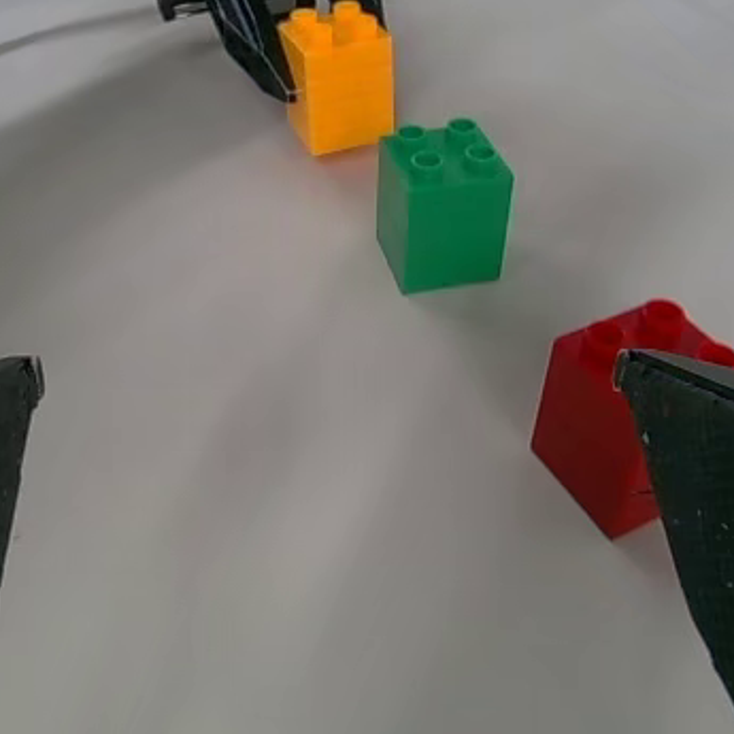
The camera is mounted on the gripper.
Planning a pinch grasp: is the green cube narrower than the 6 cm finger gap? Write 1 for yes and 0 for no.
Answer: 1
Need depth of the green cube from the camera.
Answer: Around 23.2 cm
